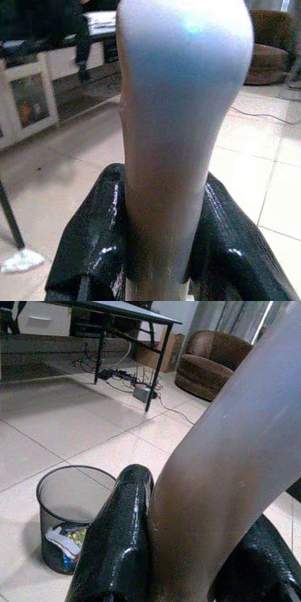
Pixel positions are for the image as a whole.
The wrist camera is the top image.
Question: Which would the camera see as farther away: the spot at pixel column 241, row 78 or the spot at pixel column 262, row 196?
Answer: spot at pixel column 262, row 196

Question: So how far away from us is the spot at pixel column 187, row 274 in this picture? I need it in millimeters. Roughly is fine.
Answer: 72

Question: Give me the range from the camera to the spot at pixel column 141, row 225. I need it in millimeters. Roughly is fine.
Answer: 61

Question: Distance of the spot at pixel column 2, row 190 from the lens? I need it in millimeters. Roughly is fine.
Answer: 723

